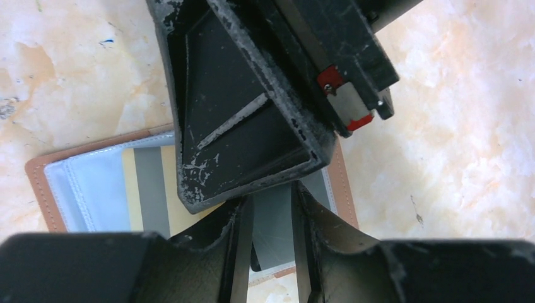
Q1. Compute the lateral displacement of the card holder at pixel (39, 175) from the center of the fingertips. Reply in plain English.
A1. From here, 11.7 centimeters left.

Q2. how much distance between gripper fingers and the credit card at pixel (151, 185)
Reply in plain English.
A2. 6.2 centimeters away.

